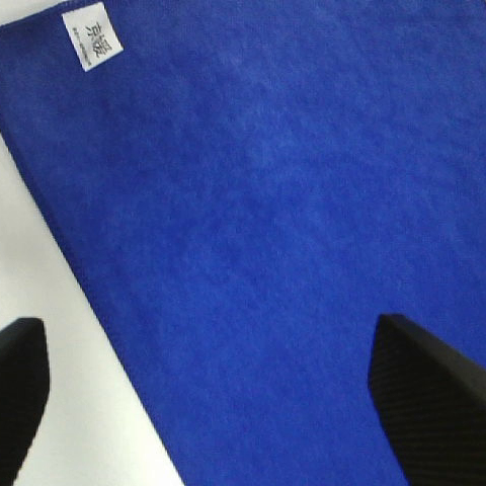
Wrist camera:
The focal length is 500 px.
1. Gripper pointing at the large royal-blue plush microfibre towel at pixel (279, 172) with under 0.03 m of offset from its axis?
No
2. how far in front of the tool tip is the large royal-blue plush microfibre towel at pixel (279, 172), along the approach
Roughly 21.7 cm.
